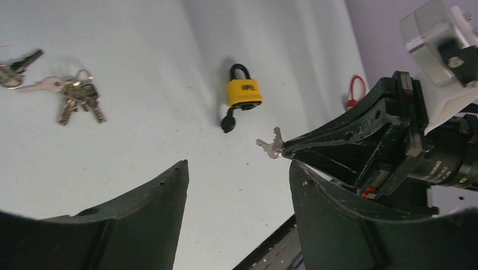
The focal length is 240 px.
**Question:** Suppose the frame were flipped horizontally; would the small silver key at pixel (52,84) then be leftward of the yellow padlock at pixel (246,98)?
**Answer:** no

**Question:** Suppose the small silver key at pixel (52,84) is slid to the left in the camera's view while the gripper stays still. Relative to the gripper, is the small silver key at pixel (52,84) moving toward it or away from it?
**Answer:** away from it

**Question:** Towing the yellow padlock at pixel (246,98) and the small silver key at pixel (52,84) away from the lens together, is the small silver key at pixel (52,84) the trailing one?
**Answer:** yes

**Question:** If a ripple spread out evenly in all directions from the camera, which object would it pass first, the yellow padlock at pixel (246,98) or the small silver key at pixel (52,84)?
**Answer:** the small silver key

